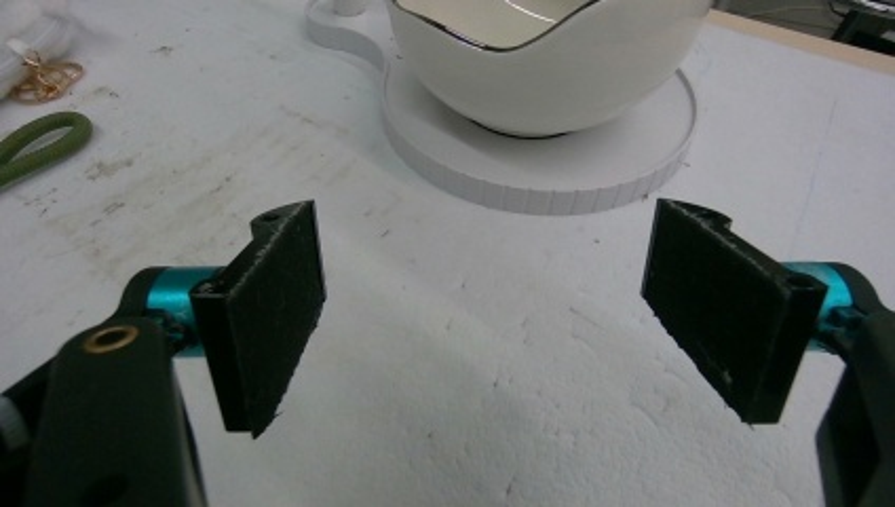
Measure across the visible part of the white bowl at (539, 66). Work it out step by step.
Physical size ~ 10.8 cm
Opposite edges: (412, 68), (676, 68)
Size in the image = 676 - 412 = 264 px
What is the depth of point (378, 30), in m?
0.284
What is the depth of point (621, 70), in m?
0.168
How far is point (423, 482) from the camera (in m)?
0.138
